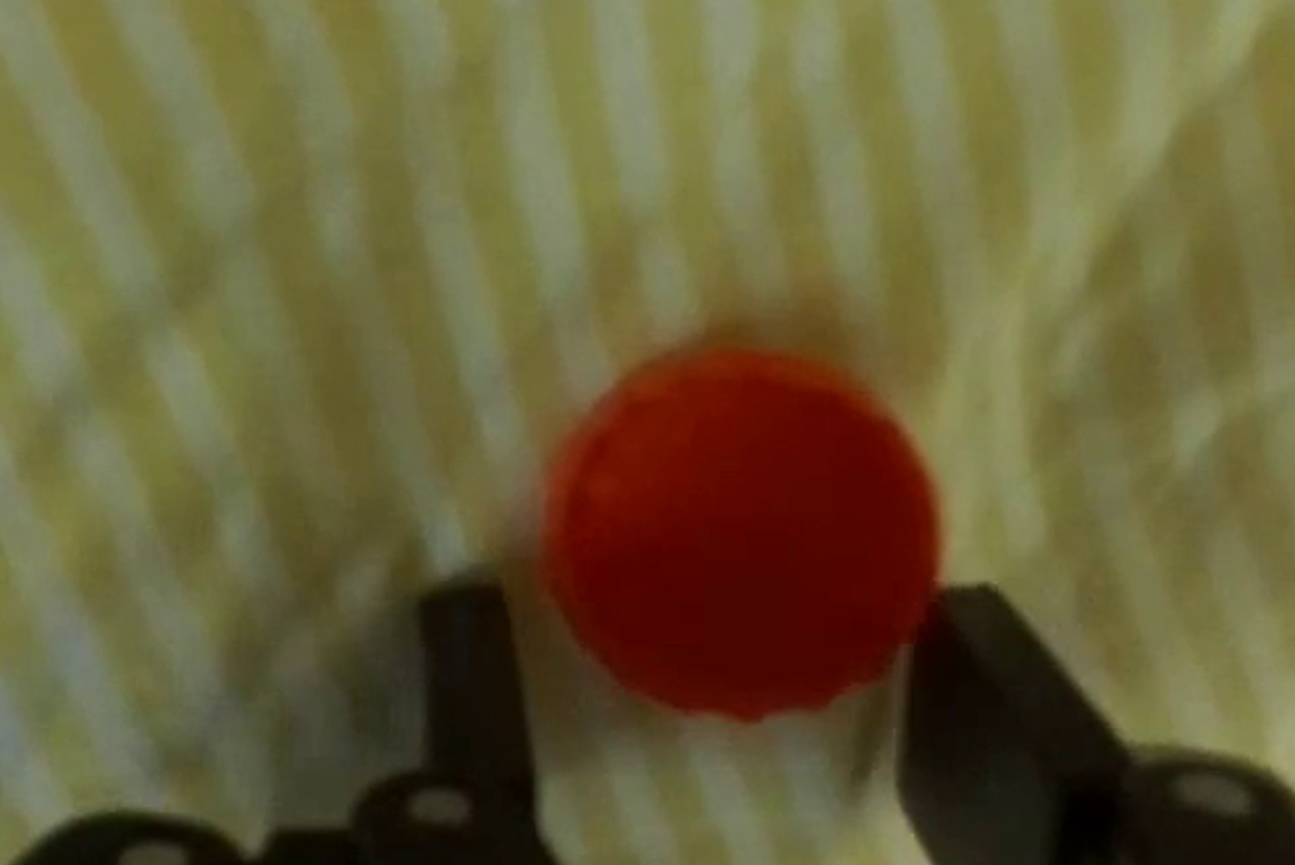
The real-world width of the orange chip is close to thirty-five millimetres.
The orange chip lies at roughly one hundred fifty-seven millimetres from the camera.
